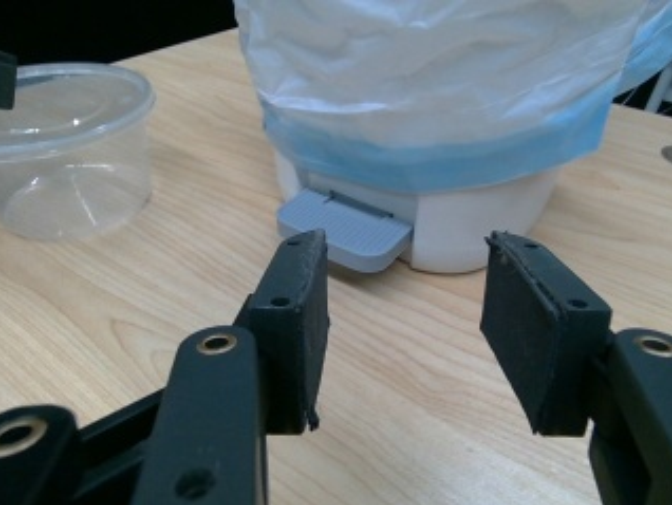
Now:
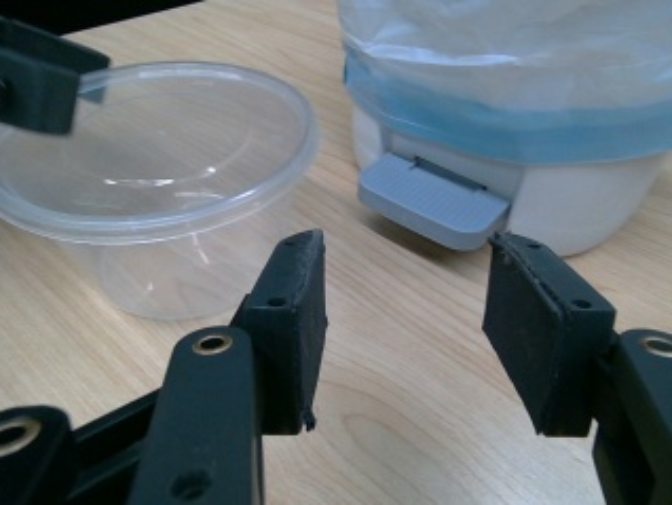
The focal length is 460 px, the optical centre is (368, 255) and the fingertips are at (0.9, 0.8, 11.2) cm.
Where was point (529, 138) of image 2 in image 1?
[413, 170]
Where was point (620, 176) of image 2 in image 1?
[501, 197]
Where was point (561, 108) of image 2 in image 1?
[431, 145]
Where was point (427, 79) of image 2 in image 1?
[323, 124]
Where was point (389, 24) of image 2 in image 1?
[287, 79]
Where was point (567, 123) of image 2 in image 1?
[440, 156]
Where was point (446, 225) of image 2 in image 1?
[355, 250]
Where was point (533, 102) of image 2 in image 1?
[409, 140]
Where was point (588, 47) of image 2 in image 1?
[441, 94]
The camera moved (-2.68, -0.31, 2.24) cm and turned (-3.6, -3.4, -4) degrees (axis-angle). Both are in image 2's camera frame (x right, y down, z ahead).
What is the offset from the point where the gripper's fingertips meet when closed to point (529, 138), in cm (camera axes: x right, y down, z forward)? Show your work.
In image 1: (413, 170)
Lens distortion: small
With the camera's turn undone = (413, 170) rotated by (3.6, 3.4, 4) degrees = (449, 143)
Shift in x = 449 - 529 = -80 px
Pixels from centre = 449 - 368 = 81 px
Depth = (focal length * move right - pixels from centre * move ahead) / shift = (460 * (-2.68) - 81 * 2.24) / (-80) = (-1232.8 - 181.44) / (-80) = -1414.24 / (-80) = 17.7 cm
Right of the camera = (x - centre x) * depth / focal length = (529 - 368) * 17.7 / 460 = 6.2 cm
Down from the camera = (y - centre y) * depth / focal length = (138 - 255) * 17.7 / 460 = -4.5 cm
From the fingertips = (right, down, depth) - fingertips = (6.2, -4.5, 17.7) - (0.9, 0.8, 11.2) = (5.3, -5.3, 6.5) cm
Between the fingers? no
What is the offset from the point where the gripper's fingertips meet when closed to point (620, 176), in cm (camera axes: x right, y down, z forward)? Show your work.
In image 1: (501, 197)
Lens distortion: small
With the camera's turn undone = (501, 197) rotated by (3.6, 3.4, 4) degrees = (537, 177)
Shift in x = 537 - 620 = -83 px
Pixels from centre = 537 - 368 = 169 px
Depth = (focal length * move right - pixels from centre * move ahead) / shift = (460 * (-2.68) - 169 * 2.24) / (-83) = (-1232.8 - 378.56) / (-83) = -1611.36 / (-83) = 19.4 cm
Right of the camera = (x - centre x) * depth / focal length = (620 - 368) * 19.4 / 460 = 10.6 cm
Down from the camera = (y - centre y) * depth / focal length = (176 - 255) * 19.4 / 460 = -3.3 cm
From the fingertips = (right, down, depth) - fingertips = (10.6, -3.3, 19.4) - (0.9, 0.8, 11.2) = (9.7, -4.1, 8.2) cm
Between the fingers? no
